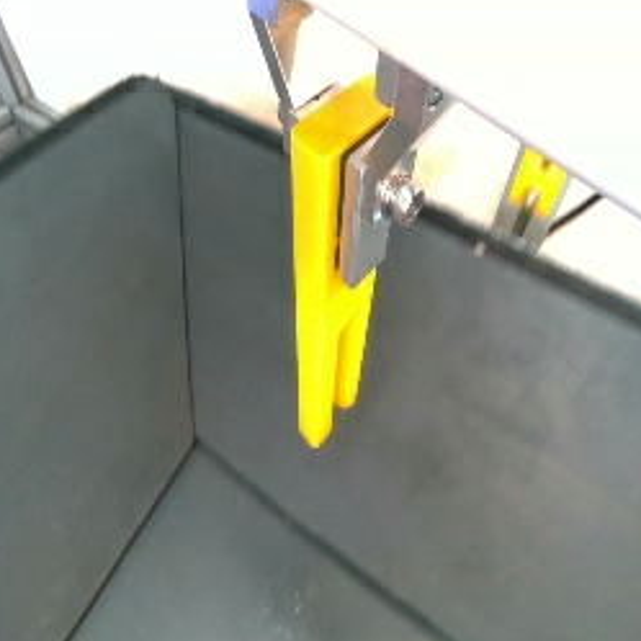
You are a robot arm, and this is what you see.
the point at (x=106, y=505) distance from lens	11.9 in
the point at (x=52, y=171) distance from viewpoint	11.6 in
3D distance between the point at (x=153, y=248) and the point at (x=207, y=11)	8.3 in
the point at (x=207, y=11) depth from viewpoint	16.3 in
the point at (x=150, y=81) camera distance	14.3 in
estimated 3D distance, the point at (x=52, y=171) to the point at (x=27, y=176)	0.7 in
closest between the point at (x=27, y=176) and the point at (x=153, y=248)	the point at (x=27, y=176)
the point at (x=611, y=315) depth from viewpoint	10.2 in
